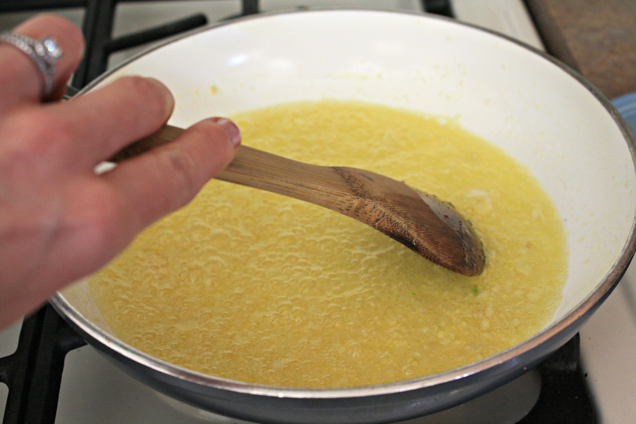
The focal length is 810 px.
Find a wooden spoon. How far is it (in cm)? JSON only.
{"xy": [353, 201], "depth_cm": 31.6}
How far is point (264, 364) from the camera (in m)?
0.316
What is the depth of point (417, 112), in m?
0.454
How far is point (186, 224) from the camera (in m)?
0.383
